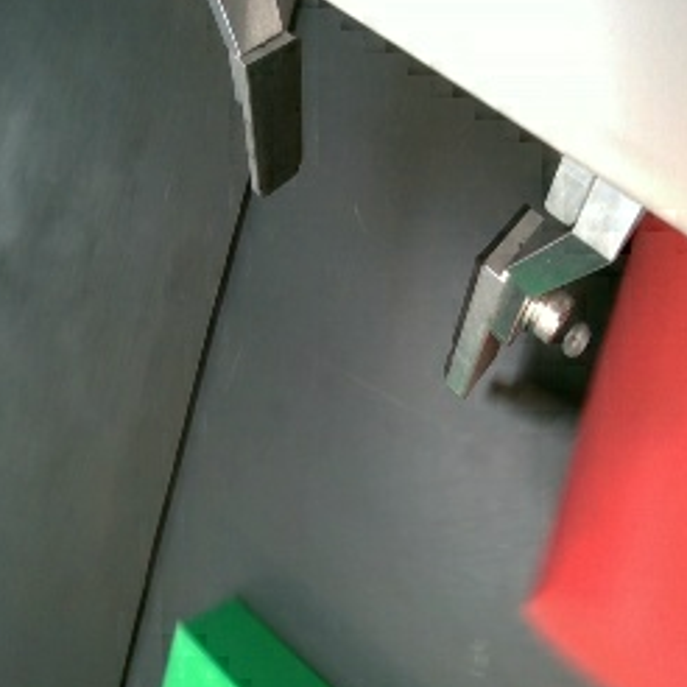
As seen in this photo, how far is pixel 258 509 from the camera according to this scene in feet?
0.98

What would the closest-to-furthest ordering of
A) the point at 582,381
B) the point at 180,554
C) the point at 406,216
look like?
1. the point at 582,381
2. the point at 406,216
3. the point at 180,554

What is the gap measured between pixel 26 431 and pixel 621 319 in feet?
1.14

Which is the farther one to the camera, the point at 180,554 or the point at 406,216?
the point at 180,554

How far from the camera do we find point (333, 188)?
0.960ft

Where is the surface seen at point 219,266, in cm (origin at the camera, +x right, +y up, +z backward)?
(-9.1, 4.2, -31.9)

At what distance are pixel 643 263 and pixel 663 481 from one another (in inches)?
2.79

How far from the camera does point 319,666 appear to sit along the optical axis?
0.27 m

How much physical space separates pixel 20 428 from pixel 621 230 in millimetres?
349

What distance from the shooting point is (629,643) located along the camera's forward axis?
0.341 feet

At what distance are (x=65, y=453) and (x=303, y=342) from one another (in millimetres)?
181

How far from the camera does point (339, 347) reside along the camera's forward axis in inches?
11.05

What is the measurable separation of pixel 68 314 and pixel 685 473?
0.33 meters

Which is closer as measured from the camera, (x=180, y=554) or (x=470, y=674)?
(x=470, y=674)

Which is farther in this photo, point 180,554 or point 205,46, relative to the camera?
point 180,554

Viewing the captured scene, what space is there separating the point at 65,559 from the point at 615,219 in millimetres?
370

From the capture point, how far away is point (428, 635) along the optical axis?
0.24 metres

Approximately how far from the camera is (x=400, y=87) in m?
0.28

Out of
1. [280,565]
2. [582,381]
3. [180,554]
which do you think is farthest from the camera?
[180,554]

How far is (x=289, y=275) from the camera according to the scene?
303mm

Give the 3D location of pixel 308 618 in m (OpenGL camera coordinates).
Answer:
(-0.022, -0.131, -0.275)

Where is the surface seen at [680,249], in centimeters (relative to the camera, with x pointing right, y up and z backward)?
(11.7, 2.4, -15.4)

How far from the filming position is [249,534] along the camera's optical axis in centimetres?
30.1
